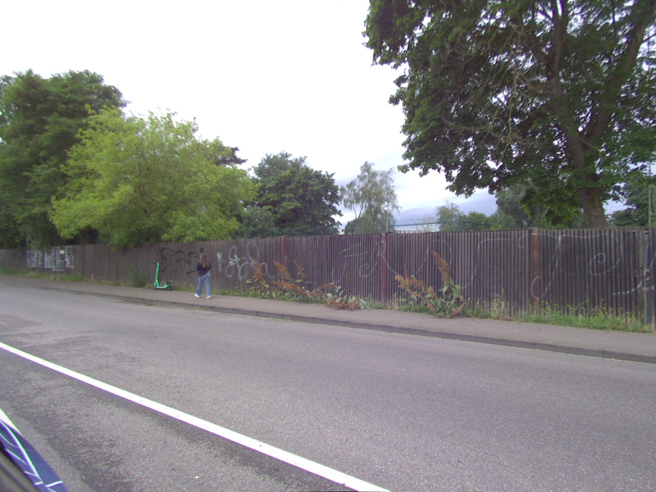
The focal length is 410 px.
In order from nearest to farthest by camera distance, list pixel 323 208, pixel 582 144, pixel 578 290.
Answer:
pixel 578 290, pixel 582 144, pixel 323 208

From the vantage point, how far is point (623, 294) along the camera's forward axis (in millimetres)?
8041

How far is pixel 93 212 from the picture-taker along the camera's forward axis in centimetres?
1875

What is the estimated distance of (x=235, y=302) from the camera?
13186 millimetres

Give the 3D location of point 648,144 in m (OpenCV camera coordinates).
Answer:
(10.22, -3.16, 12.62)

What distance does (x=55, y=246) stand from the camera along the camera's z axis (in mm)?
28545

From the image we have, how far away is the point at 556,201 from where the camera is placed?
18969 mm

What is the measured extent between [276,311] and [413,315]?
357 cm

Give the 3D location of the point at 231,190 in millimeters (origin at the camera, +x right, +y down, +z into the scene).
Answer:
(-4727, -2667, 20255)

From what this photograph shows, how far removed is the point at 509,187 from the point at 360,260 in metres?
9.77

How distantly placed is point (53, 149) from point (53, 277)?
7.64 m

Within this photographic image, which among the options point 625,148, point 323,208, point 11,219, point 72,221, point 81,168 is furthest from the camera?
point 323,208

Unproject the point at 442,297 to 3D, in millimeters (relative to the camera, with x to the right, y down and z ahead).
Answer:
(2919, 1277, 10318)

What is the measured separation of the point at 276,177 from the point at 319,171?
7519 millimetres

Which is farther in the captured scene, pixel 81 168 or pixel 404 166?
pixel 81 168

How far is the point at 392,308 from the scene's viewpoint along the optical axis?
36.3 ft

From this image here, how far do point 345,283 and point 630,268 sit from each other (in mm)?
7107

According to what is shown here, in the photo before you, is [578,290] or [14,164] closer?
[578,290]

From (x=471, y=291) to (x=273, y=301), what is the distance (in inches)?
244

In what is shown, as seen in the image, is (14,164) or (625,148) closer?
(625,148)

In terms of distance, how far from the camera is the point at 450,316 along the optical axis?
31.2 feet

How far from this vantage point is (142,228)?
17.5 m

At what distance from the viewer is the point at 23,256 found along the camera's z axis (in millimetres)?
32179
